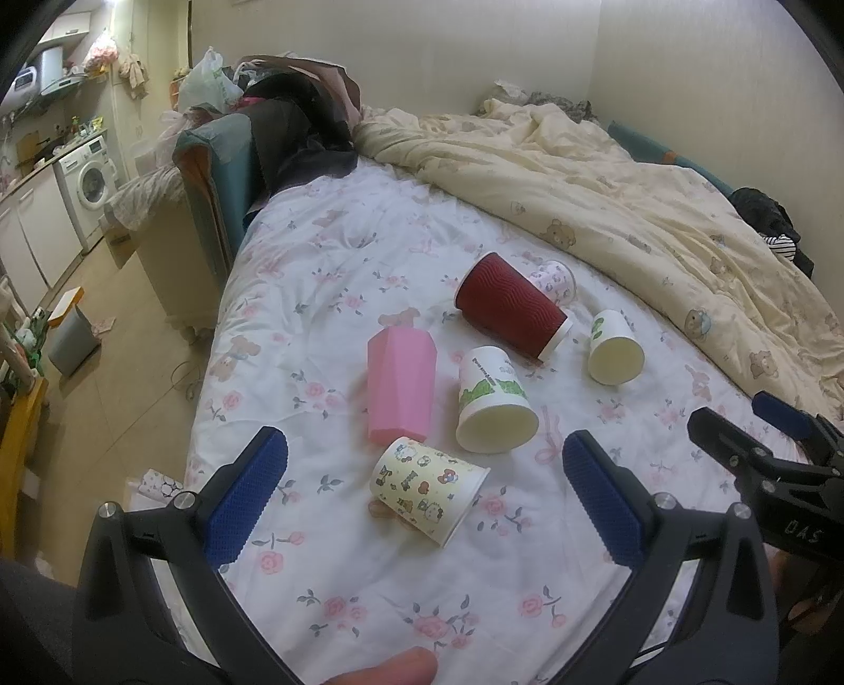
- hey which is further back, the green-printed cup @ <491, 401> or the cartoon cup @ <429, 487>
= green-printed cup
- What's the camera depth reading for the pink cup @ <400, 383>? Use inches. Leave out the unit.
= 10.5
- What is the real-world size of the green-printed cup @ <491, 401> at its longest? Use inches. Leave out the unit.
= 3.8
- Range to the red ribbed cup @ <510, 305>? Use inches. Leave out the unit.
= 13.9
